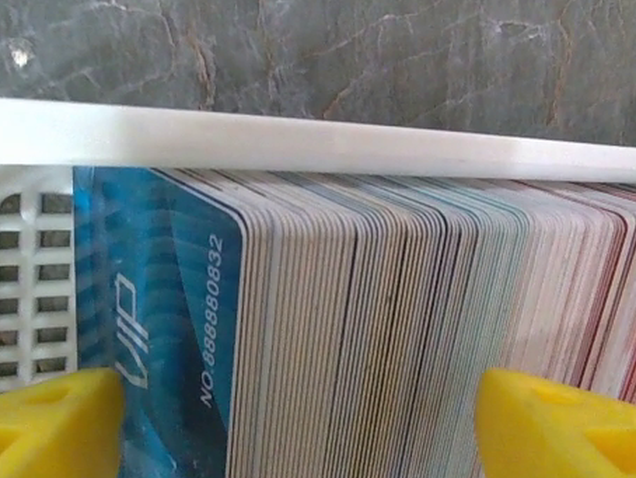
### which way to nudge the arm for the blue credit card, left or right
Left.

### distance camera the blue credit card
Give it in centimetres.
7.9 cm.

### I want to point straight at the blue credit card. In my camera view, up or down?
Up.

